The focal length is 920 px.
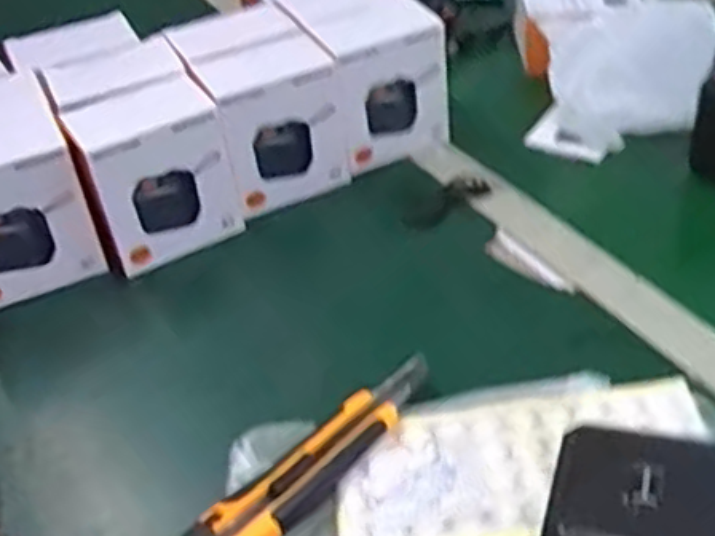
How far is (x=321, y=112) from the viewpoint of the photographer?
2.426ft

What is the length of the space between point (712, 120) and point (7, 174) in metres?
0.53

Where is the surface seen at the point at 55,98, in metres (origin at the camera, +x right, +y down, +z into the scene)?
(-0.224, -0.127, 0.707)

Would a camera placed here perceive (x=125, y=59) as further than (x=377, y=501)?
Yes

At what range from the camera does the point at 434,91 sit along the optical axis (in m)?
0.78

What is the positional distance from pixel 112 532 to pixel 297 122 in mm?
343

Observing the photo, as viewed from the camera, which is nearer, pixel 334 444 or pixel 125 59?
pixel 334 444

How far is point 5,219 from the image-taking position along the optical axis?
662 mm

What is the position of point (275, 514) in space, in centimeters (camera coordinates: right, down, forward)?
(-4.3, 13.3, 50.6)

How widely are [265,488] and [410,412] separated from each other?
0.325ft

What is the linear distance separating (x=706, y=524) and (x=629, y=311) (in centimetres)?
23.0

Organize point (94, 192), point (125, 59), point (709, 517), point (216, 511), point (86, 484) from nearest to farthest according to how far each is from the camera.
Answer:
1. point (709, 517)
2. point (216, 511)
3. point (86, 484)
4. point (94, 192)
5. point (125, 59)

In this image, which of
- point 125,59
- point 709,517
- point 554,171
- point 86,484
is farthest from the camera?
point 554,171

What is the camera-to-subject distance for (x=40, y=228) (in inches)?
26.64

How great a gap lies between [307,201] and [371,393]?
251 mm

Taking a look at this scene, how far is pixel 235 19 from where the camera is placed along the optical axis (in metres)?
0.79

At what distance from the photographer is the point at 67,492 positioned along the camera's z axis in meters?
0.56

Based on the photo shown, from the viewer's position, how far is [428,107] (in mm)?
788

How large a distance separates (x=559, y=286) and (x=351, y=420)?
201 millimetres

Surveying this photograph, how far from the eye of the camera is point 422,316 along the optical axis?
645 millimetres

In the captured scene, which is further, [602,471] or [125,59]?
[125,59]

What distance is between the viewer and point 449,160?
0.78 m

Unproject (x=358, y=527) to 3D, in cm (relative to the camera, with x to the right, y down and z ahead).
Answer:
(0.2, 14.0, 50.1)
